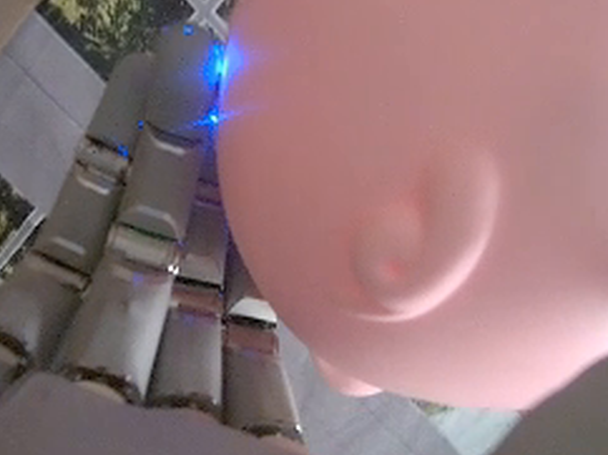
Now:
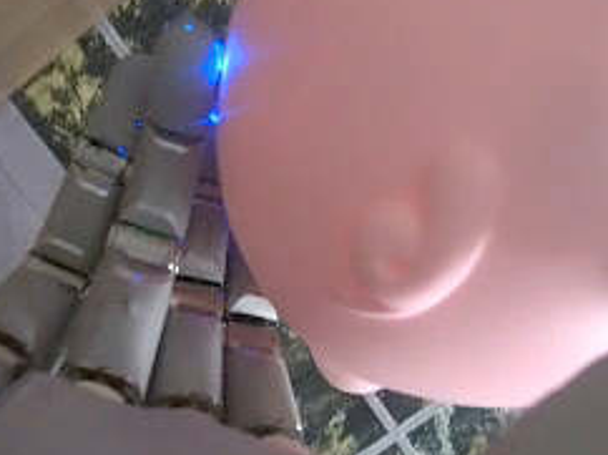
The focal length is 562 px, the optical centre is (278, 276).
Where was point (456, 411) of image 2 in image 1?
hidden
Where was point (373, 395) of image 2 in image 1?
hidden
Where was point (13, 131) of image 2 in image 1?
[46, 45]
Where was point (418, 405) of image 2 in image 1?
hidden
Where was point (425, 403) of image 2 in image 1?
hidden
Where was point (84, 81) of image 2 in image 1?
out of view
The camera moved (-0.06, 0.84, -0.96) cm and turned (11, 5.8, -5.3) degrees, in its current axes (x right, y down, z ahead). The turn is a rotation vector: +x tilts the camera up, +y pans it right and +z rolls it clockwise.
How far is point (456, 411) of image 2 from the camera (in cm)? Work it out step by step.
Match in image 1: hidden, so can't triangulate
Depth by eye ≈ 62.0 cm
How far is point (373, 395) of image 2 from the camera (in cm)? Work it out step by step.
Match in image 1: hidden, so can't triangulate
Depth by eye ≈ 61.8 cm
